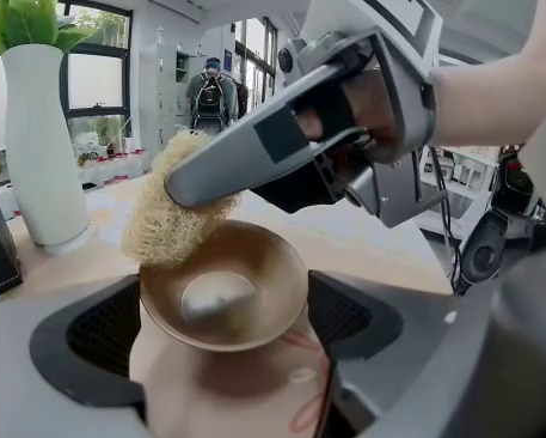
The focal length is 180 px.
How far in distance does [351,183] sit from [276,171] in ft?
0.19

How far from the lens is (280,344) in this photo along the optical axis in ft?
0.42

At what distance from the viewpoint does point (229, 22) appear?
1.89 meters

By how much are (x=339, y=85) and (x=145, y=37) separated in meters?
3.10

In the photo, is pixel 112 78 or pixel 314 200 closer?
pixel 314 200

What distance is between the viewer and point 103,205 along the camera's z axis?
215 millimetres

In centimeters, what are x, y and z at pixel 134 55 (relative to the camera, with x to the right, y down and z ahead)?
(-174.2, -217.9, 131.3)

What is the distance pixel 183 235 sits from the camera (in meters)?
0.11

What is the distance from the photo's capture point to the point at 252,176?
0.10 meters

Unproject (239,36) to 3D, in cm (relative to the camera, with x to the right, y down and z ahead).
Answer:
(-56.6, -466.1, 318.9)

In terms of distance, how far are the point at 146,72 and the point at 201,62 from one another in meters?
0.79

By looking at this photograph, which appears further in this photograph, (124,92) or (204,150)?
(124,92)

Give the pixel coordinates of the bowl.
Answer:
[224, 290]

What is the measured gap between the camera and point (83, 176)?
1.24m

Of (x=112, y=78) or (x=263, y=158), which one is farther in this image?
(x=112, y=78)

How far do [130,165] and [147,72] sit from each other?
4.081 ft

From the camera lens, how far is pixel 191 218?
109 millimetres

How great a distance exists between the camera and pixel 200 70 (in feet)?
5.94
